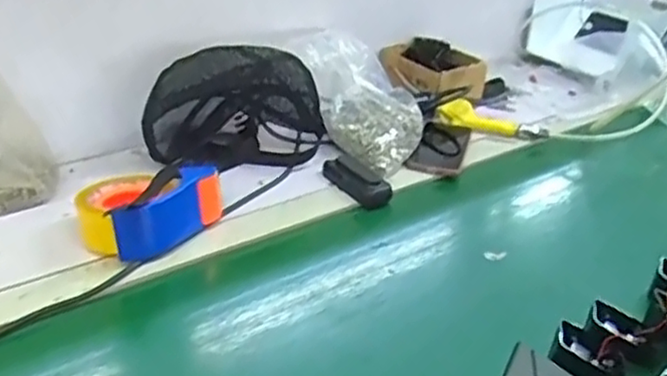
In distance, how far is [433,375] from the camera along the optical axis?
0.775 metres

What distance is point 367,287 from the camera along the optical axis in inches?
29.26

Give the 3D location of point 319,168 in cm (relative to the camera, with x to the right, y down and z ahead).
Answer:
(-2.0, -2.7, 95.4)

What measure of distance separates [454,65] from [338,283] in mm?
623

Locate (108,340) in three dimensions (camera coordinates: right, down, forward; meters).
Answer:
(-0.236, 0.161, 0.725)

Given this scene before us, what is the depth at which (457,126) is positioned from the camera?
112.9cm

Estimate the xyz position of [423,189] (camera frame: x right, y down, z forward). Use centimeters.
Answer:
(12.5, 0.2, 95.9)

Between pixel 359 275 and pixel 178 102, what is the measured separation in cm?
36.6

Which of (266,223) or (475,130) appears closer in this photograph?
(266,223)

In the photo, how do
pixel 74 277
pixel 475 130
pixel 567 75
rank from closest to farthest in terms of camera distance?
pixel 74 277
pixel 475 130
pixel 567 75

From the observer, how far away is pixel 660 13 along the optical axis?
4.880 ft

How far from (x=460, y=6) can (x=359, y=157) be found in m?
0.596

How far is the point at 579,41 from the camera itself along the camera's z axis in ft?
4.834

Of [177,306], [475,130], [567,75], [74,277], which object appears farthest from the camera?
[567,75]

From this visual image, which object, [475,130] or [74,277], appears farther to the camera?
[475,130]

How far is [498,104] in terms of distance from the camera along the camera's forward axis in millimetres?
1267

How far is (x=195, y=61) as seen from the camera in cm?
92.6

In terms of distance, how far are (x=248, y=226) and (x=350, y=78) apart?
319 mm

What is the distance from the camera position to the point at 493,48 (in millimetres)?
1448

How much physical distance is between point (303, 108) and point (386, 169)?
158mm

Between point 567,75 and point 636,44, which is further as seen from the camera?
point 567,75

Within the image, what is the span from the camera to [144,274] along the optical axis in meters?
0.721

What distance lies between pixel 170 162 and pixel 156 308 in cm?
22.4
